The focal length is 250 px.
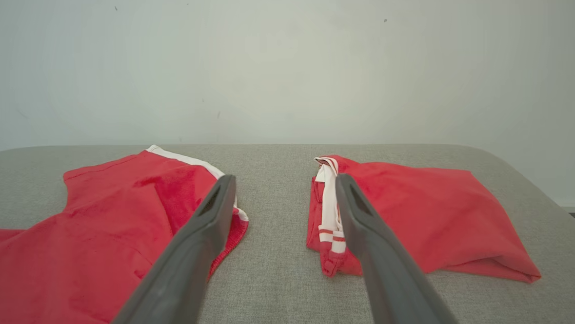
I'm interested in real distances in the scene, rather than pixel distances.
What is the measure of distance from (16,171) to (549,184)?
3.765 ft

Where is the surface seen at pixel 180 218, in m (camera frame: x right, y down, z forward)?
(-0.116, 0.062, 0.275)

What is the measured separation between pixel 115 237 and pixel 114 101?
487 mm

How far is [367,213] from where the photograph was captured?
0.085 meters

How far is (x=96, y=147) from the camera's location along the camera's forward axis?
1.548 ft

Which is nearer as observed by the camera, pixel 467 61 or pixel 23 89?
pixel 467 61

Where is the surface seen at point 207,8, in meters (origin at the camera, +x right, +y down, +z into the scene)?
(-0.158, -0.304, 0.489)

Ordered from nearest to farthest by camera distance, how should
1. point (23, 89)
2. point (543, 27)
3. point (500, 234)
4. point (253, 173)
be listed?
point (500, 234)
point (253, 173)
point (543, 27)
point (23, 89)

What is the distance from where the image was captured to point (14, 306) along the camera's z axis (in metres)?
0.206

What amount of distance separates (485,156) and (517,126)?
0.228m

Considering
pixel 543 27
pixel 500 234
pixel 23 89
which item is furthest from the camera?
pixel 23 89

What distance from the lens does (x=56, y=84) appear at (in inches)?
23.56

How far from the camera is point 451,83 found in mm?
521

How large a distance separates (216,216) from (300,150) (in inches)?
13.58

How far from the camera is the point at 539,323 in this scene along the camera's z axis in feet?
0.587

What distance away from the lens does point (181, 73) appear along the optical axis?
56.0 centimetres

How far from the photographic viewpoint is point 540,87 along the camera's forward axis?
505 millimetres

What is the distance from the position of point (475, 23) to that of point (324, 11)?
11.57 inches

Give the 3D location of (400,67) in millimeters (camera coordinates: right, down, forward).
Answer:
(235, -196, 515)

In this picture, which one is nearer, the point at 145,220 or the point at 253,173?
the point at 145,220

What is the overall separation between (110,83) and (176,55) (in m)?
0.189

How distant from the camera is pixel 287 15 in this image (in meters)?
0.485

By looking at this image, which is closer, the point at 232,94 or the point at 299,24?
the point at 299,24
